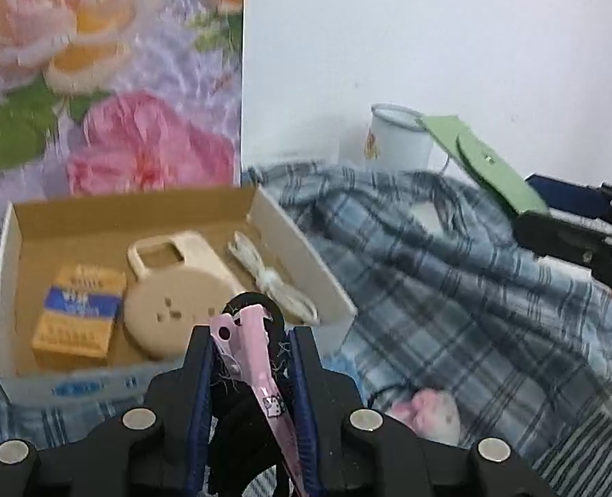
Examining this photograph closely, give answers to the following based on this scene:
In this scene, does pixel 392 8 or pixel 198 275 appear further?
pixel 392 8

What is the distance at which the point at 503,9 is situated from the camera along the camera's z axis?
2.343 feet

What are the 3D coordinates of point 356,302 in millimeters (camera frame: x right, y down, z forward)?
(45, 47, 372)

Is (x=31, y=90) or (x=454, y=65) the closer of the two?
(x=31, y=90)

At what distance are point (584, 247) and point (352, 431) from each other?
147mm

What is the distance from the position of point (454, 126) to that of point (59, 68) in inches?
13.91

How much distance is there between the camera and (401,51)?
640mm

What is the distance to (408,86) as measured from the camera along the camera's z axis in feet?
2.261

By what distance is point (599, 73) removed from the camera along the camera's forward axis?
1.090 metres

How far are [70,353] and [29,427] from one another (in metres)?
0.057

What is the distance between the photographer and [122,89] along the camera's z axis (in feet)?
1.212

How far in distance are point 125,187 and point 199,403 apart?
36.9 cm

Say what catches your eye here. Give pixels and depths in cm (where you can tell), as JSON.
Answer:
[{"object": "pink hair clip", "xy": [263, 385], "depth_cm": 9.9}, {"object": "flower painting", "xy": [108, 69], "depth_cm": 35.5}, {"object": "orange-blue packet", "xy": [78, 319], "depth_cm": 25.3}, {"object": "white cable", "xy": [273, 282]}, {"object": "open cardboard box", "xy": [25, 309], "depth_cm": 26.4}, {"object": "beige phone case", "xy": [177, 295], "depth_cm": 28.7}]

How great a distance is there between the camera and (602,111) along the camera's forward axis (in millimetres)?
1239

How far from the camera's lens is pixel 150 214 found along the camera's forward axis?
0.372 meters

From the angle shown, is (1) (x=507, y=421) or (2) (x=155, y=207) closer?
(1) (x=507, y=421)

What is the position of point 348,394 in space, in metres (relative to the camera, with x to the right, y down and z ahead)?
(0.010, 0.033, 0.092)

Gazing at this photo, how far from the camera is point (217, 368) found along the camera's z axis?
0.353 feet
